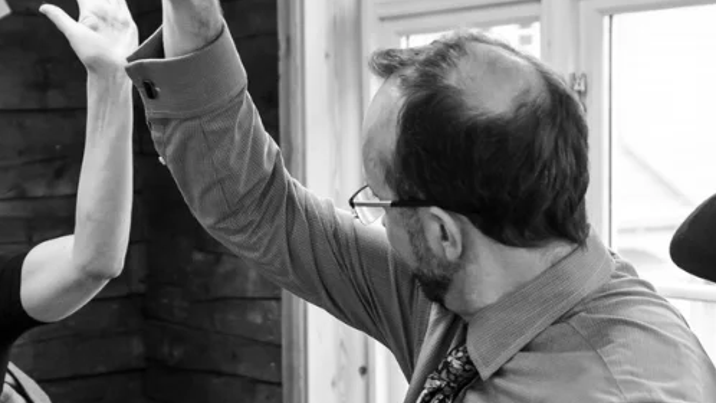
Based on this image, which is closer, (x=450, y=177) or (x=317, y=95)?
(x=450, y=177)

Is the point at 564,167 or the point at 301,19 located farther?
the point at 301,19

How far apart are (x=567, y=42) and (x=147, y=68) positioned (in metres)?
1.15

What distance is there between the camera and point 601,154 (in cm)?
234

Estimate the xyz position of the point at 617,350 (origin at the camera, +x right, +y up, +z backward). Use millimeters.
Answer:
(226, -131, -1140)

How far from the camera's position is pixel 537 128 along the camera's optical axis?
1.17 meters

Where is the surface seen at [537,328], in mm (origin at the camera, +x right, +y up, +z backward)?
(164, -118, -1193)

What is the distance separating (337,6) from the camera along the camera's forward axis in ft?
9.08

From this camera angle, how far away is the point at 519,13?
2463 mm

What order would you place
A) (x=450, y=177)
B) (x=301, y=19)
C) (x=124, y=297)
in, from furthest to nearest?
(x=124, y=297)
(x=301, y=19)
(x=450, y=177)

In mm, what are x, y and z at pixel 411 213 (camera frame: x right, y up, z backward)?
(51, -12, -1216)

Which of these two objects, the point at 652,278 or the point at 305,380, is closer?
the point at 652,278

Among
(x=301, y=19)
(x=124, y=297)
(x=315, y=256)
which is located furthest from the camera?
(x=124, y=297)

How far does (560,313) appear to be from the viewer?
3.91 feet

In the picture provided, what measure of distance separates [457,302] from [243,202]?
33 cm

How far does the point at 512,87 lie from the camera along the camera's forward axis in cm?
118

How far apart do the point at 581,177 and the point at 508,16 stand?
1.32 metres

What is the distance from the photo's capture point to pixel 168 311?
3149mm

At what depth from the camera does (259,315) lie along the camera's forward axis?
2884 millimetres

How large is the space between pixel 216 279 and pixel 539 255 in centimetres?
185

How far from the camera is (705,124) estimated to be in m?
2.20

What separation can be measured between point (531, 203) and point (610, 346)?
0.15m

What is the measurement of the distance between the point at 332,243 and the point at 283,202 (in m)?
0.08
